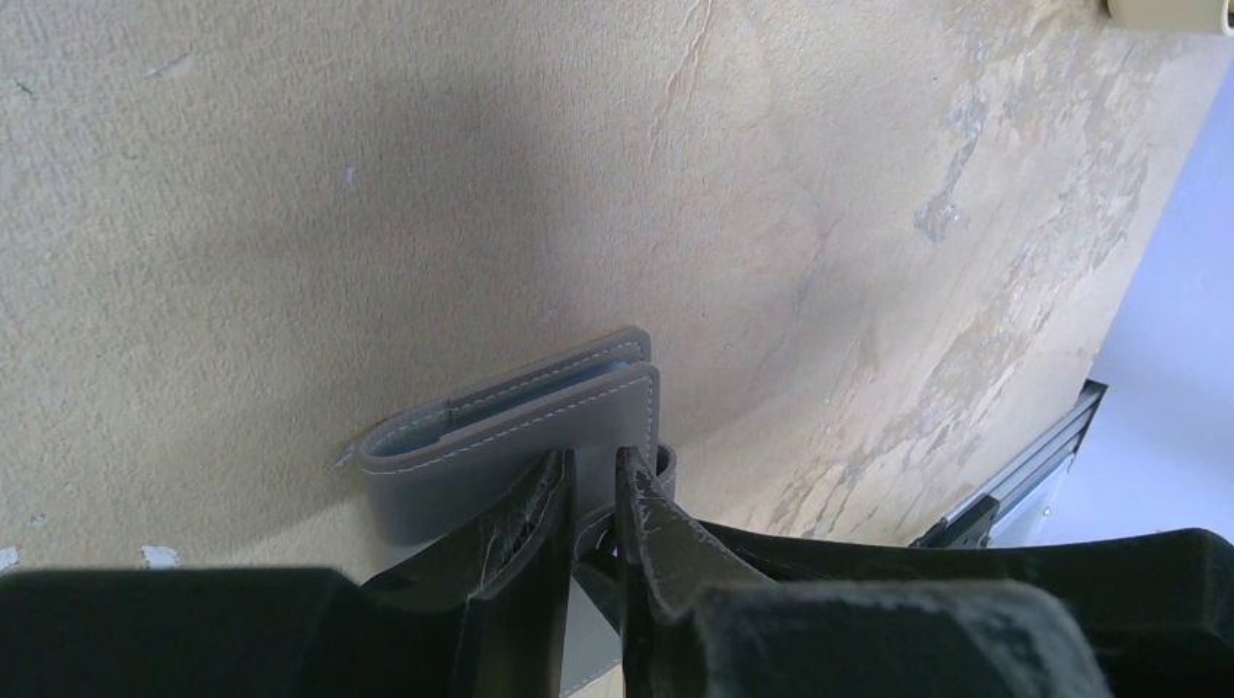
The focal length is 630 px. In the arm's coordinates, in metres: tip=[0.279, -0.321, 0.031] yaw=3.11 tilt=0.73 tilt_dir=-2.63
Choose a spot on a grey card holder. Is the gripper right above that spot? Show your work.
Grey card holder: at (443, 457)
Going straight down, the gripper lands at: (580, 448)
Gap right in the image ~ -0.032 m
Gap up in the image ~ 0.010 m
Image right, in the arm's axes = (cos(yaw), sin(yaw)) = (cos(3.11), sin(3.11)) = (-1.000, 0.032)
Image up, in the arm's axes = (-sin(yaw), cos(yaw)) = (-0.032, -1.000)
Move = gap right * image right + gap up * image up = -0.032 * (-1.000, 0.032) + 0.010 * (-0.032, -1.000) = (0.032, -0.011) m
New position = tip + move = (0.279, -0.321) + (0.032, -0.011) = (0.311, -0.332) m
Distance to move = sqrt(0.032**2 + (-0.011)**2) = 0.034 m
Lined up (within 0.02 m)? 0.034 >= 0.02, so no
